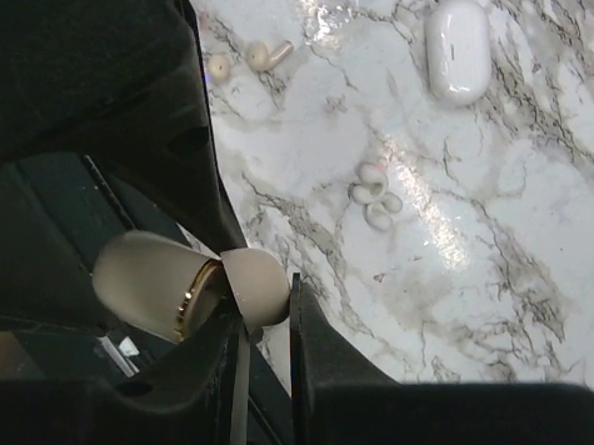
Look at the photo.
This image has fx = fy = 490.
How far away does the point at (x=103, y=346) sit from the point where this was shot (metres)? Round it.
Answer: about 0.38 m
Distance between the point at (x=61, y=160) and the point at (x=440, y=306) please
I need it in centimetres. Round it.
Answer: about 30 cm
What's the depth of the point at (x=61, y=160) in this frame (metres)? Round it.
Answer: about 0.35 m
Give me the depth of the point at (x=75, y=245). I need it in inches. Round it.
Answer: about 14 in
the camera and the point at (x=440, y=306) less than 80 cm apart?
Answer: yes
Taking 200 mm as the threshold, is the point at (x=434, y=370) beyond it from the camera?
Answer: yes
